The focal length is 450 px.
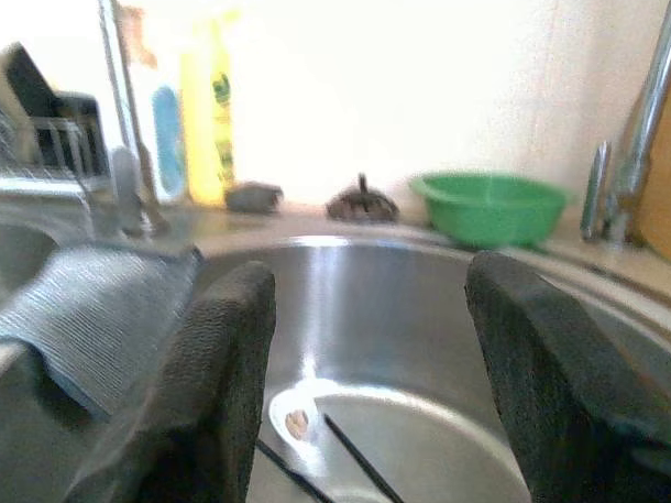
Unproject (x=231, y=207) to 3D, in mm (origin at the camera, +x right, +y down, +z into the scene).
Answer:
(-114, -48, 488)

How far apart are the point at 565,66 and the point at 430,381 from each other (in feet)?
1.154

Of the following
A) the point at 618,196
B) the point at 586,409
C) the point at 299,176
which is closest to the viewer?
the point at 586,409

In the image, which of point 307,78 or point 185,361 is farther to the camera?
point 307,78

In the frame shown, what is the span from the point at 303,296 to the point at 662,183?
1.121 ft

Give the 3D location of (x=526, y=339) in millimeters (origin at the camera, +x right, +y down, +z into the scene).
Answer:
(30, 14, 70)

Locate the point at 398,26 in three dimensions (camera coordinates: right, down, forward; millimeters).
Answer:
(66, -233, 460)

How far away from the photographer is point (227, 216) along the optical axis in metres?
0.470

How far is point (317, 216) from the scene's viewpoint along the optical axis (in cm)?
48.6

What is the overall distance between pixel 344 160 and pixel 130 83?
0.230 metres

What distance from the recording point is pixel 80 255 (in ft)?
1.172

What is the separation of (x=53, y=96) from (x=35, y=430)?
0.360 m

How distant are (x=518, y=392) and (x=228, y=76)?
45.6cm

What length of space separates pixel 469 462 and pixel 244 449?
0.373 metres

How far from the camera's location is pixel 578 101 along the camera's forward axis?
1.548 feet

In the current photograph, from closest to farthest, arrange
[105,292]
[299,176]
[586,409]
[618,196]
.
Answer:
1. [586,409]
2. [105,292]
3. [618,196]
4. [299,176]

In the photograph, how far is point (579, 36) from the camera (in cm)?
45.2

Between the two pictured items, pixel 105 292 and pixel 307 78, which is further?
pixel 307 78

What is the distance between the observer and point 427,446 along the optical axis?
0.404 metres

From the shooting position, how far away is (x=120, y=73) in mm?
367

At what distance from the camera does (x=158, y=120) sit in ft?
1.427

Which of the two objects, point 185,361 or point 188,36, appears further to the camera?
point 188,36

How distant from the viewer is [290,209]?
0.500 meters
